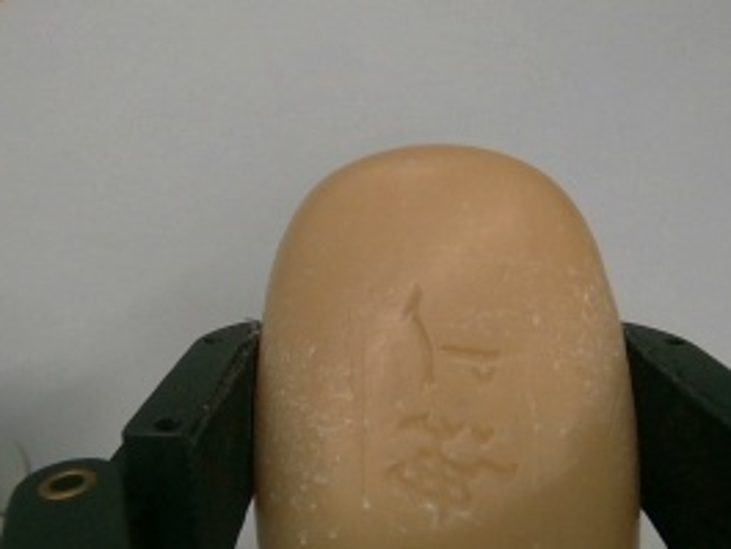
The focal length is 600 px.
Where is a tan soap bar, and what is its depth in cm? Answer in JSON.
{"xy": [448, 442], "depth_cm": 7.4}
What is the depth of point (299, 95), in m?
0.266
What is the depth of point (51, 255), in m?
0.223
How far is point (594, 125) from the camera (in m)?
0.260
